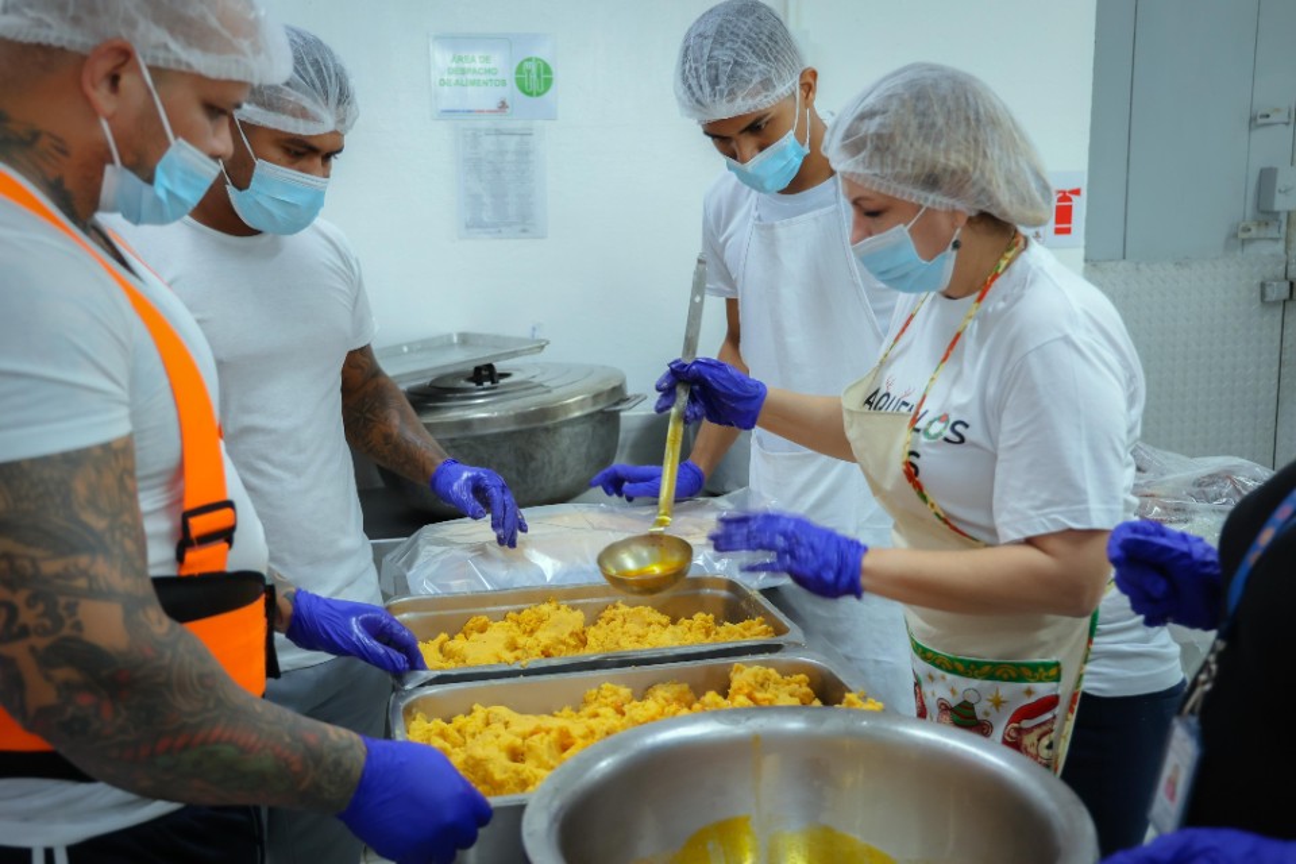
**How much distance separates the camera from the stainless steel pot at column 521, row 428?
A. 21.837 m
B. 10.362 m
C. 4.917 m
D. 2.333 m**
D

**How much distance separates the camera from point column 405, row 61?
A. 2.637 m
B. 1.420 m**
A

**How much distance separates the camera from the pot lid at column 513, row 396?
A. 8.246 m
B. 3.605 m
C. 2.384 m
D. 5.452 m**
C

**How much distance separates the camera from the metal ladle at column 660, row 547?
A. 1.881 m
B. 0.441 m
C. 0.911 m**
A

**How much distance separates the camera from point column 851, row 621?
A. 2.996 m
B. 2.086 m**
B

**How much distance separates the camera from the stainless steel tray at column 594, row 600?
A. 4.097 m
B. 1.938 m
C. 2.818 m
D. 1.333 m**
B

